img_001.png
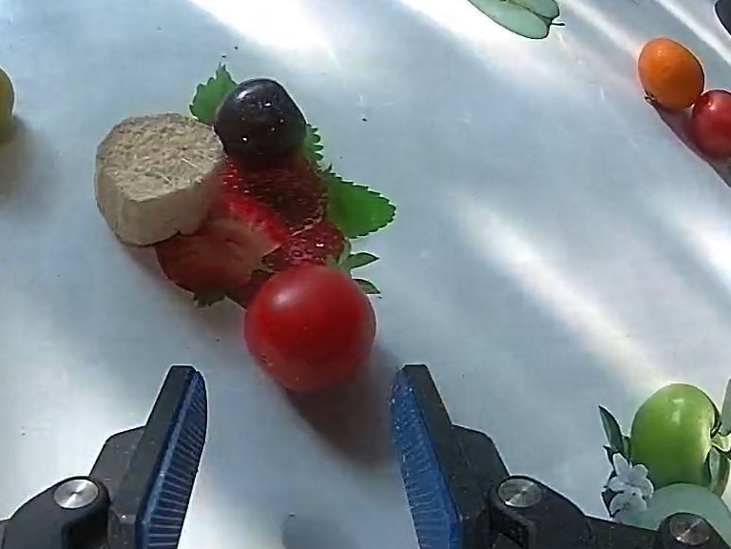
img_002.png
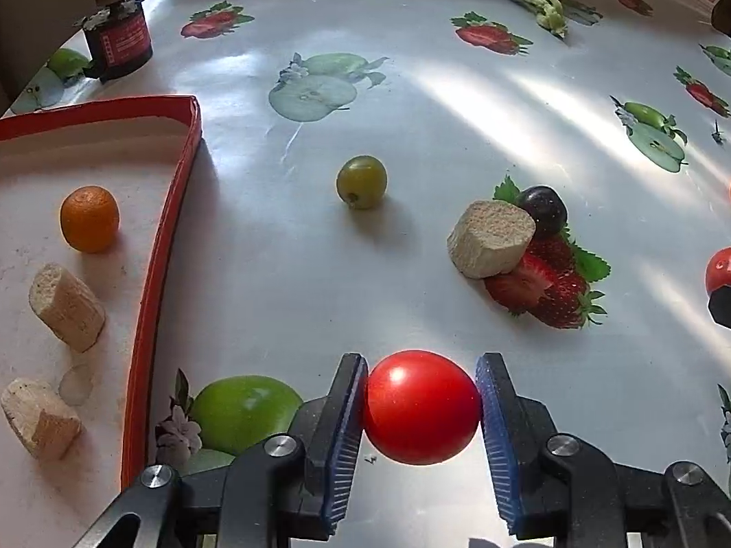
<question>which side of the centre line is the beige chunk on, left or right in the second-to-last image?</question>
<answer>left</answer>
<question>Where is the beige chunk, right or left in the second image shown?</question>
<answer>right</answer>
